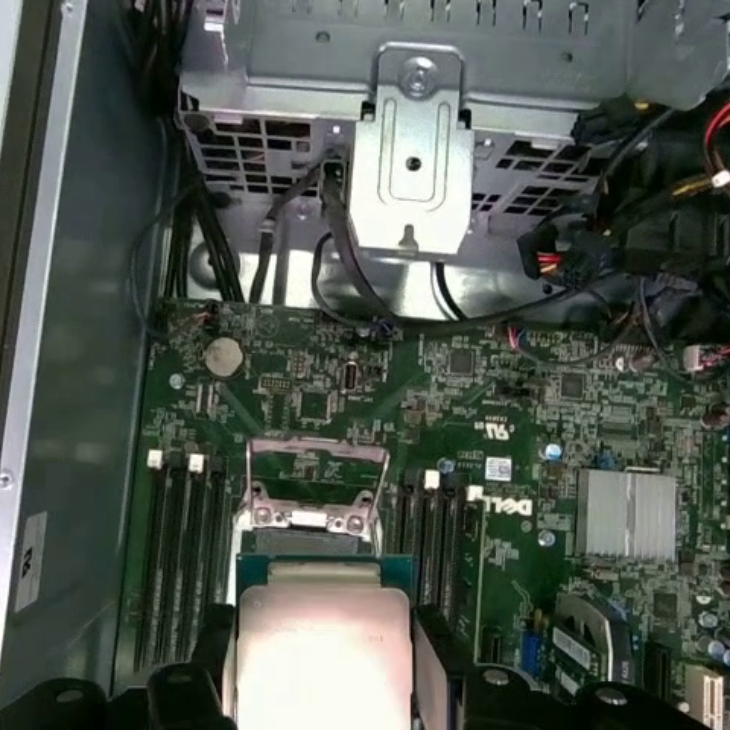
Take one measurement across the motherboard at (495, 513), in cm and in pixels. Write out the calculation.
Actual size ≈ 30.1 cm
Edges: (134, 477), (726, 537)
Size in the image = sqrt((726 - 134)^2 + (537 - 477)^2) = 595 px
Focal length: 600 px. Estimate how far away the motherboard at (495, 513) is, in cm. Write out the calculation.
Depth = focal length * actual size / size in the image = 600 * 30.1 / 595 = 30.4 cm
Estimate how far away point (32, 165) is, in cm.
17.0
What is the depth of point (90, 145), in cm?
19.8
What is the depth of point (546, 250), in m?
0.278
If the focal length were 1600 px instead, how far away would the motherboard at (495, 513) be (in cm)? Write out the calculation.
Depth = focal length * actual size / size in the image = 1600 * 30.1 / 595 = 80.9 cm
